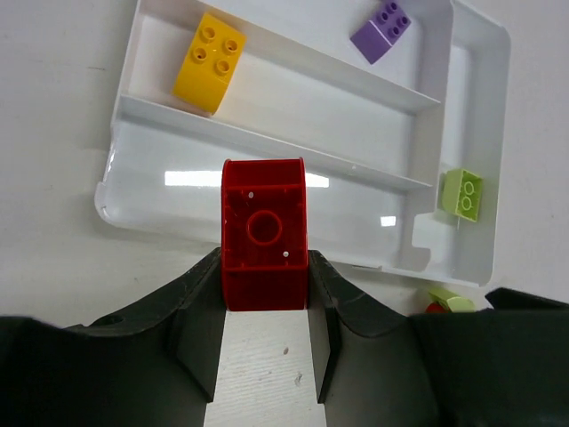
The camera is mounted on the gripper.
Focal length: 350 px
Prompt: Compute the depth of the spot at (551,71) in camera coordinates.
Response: 46.4 centimeters

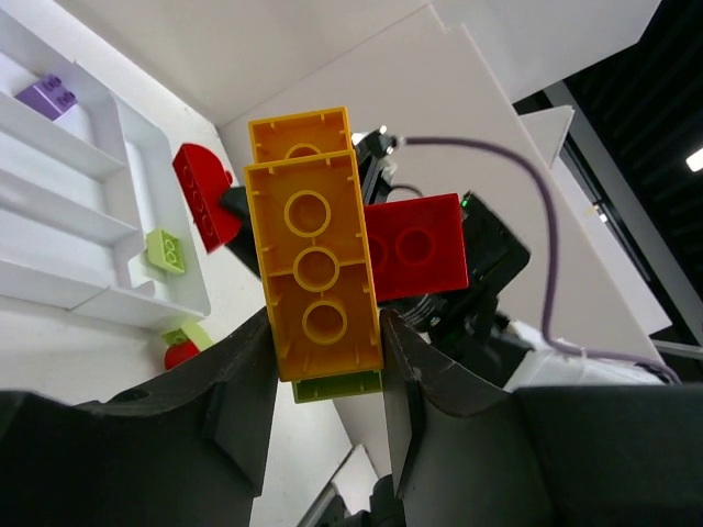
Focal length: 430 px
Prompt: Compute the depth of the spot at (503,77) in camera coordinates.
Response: 121.6 centimeters

